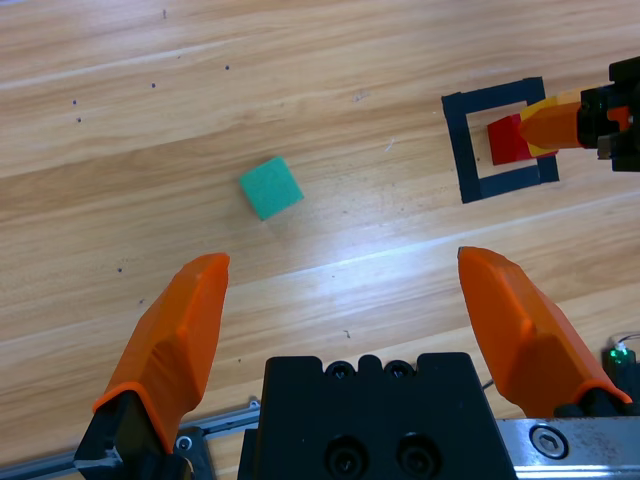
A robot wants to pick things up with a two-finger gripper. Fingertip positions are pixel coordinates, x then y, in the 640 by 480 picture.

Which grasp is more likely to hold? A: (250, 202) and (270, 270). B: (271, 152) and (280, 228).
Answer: B

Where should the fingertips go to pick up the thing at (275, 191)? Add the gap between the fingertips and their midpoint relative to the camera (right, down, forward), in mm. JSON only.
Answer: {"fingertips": [[241, 208], [303, 173]], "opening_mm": 62, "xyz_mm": [-41, -46, 349]}

